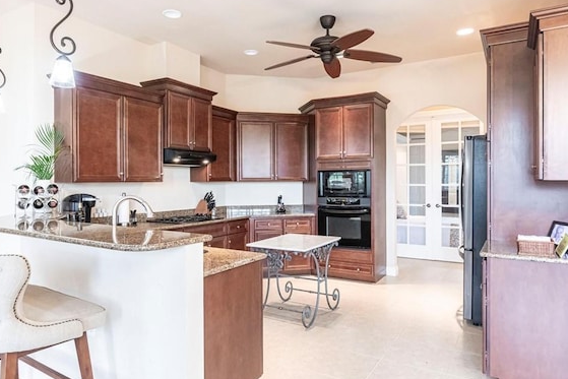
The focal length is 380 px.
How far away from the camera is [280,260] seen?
12.3 ft

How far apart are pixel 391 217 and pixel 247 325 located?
384 centimetres

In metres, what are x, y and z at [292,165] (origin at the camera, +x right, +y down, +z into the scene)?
(0.12, -0.37, 5.75)

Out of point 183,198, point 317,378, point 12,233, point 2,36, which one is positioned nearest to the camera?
point 12,233

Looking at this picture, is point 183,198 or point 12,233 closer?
point 12,233

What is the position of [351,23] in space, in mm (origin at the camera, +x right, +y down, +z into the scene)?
(713, -1765, 4068)

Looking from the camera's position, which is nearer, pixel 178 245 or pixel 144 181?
pixel 178 245

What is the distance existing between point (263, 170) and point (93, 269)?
3665 millimetres

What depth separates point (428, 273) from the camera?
5.68 metres

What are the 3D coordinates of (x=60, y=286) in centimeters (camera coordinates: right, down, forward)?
(-140, 60, 237)

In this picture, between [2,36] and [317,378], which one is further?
[2,36]

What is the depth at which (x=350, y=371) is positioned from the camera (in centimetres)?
279

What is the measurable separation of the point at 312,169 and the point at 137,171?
2580mm

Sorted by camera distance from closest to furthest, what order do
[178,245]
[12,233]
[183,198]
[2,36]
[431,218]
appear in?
[178,245]
[12,233]
[2,36]
[183,198]
[431,218]

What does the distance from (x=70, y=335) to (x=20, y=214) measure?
1.54 m

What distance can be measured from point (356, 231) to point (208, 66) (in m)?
3.17

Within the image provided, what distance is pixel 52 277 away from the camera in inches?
96.2

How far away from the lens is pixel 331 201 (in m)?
5.43

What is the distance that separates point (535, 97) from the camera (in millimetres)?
2602

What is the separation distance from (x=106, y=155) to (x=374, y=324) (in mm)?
3089

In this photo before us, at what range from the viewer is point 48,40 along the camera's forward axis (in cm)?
364

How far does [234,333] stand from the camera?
7.09 ft

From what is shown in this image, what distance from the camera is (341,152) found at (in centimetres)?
529
